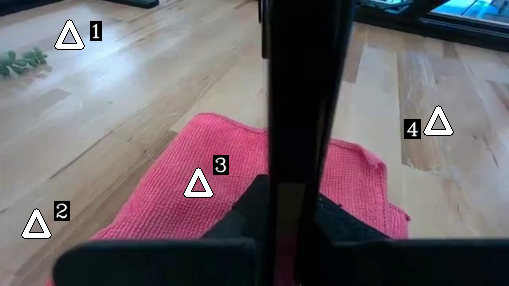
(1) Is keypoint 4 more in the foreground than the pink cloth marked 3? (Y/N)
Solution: N
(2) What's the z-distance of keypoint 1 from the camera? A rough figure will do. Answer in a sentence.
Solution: The camera is 12 in from keypoint 1.
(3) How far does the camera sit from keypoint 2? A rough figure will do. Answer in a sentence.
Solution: I'd say 6 in.
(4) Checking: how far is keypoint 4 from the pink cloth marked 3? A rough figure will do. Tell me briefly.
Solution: About 9 in apart.
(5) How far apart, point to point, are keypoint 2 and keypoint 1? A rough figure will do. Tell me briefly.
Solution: Estimated: 11 in.
